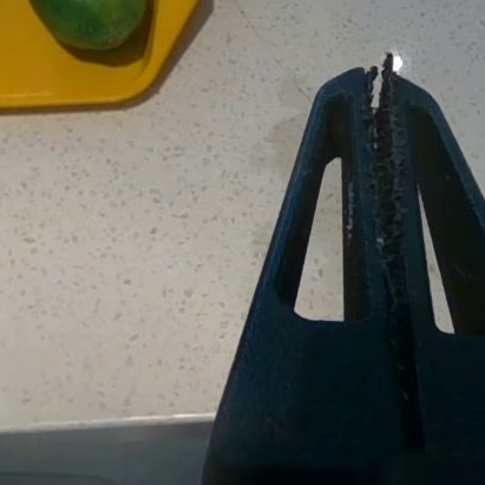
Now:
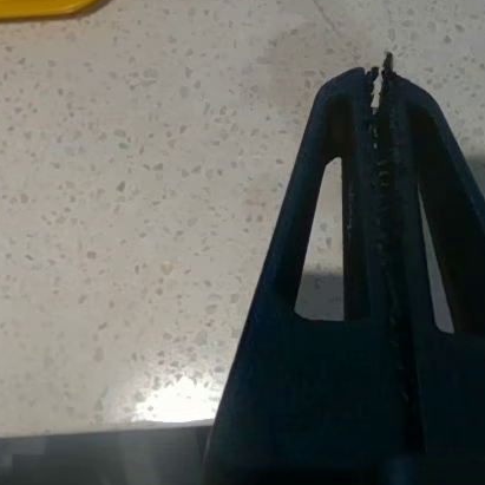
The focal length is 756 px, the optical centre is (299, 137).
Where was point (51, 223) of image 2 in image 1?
[95, 257]
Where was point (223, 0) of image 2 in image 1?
[237, 97]
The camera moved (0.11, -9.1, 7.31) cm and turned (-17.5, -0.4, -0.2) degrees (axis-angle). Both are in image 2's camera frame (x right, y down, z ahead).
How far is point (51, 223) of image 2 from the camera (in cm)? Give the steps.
Match in image 1: (95, 257)
Lens distortion: small
Corrected for the turn = (95, 257) rotated by (17.5, 0.4, 0.2) degrees = (101, 24)
Parallax in y = 24 - 223 = -199 px
Pixels from centre = 24 - 137 = -113 px
Depth = (focal length * move down - pixels from centre * move ahead) / parallax = (756 * (-9.1) - (-113) * 7.31) / (-199) = (-6879.6 - (-826.03)) / (-199) = -6053.57 / (-199) = 30.4 cm
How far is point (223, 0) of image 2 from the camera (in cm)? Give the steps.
Match in image 1: (237, 97)
Lens distortion: small
Corrected for the turn = (237, 97) rotated by (17.5, 0.4, 0.2) degrees = (239, -146)
Parallax in y = -146 - 0 = -146 px
Pixels from centre = -146 - 137 = -283 px
Depth = (focal length * move down - pixels from centre * move ahead) / parallax = (756 * (-9.1) - (-283) * 7.31) / (-146) = (-6879.6 - (-2068.73)) / (-146) = -4810.87 / (-146) = 33.0 cm
